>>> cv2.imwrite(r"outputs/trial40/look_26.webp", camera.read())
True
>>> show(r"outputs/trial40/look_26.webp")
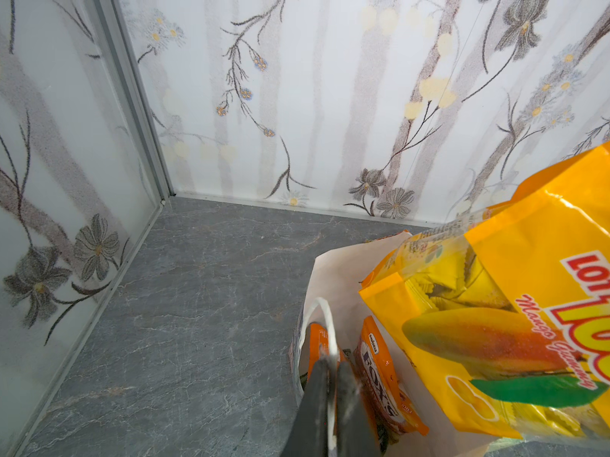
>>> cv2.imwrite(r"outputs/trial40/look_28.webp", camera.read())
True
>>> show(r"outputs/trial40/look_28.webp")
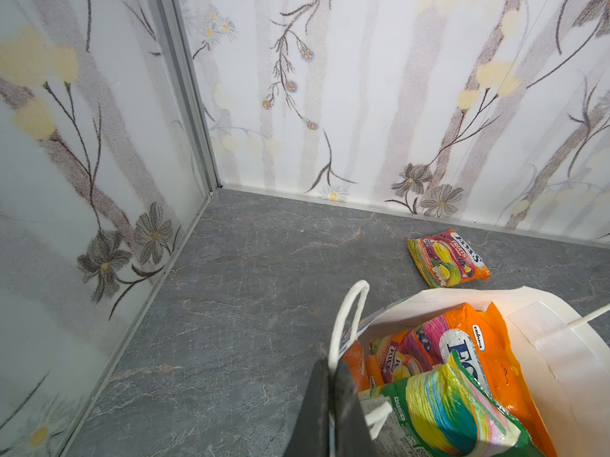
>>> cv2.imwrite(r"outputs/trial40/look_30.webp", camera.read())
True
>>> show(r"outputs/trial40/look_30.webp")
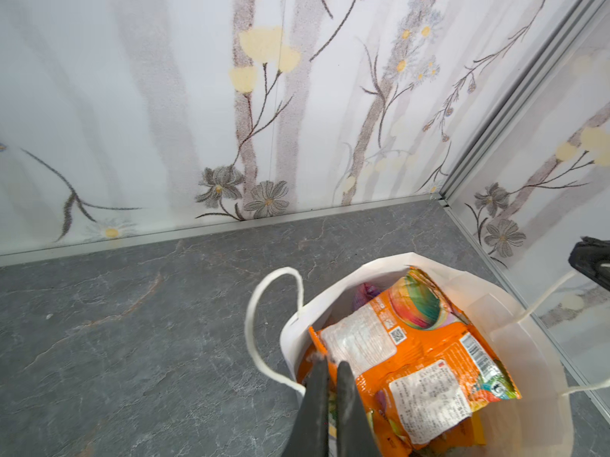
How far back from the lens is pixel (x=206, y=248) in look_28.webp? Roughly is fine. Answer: 53 centimeters
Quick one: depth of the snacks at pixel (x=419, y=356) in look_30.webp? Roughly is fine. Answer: 21 centimeters
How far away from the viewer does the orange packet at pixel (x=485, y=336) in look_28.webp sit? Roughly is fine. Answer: 24 centimeters
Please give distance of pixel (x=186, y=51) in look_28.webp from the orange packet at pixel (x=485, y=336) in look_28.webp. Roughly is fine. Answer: 60 centimeters
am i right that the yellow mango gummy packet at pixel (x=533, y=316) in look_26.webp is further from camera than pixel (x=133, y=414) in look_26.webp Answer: No
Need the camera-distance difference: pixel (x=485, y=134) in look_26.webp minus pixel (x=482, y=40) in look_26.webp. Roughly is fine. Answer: 11 centimeters
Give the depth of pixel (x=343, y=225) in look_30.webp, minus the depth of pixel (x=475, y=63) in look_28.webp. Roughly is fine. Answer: 20 centimeters
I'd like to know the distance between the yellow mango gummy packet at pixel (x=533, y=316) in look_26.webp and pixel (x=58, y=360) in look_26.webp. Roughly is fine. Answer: 55 centimeters
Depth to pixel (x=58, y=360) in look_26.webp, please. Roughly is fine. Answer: 40 centimeters
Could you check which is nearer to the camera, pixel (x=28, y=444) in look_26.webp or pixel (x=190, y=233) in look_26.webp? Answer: Pixel (x=28, y=444) in look_26.webp
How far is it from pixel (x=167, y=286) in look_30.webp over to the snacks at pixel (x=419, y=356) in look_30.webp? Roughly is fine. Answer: 40 centimeters
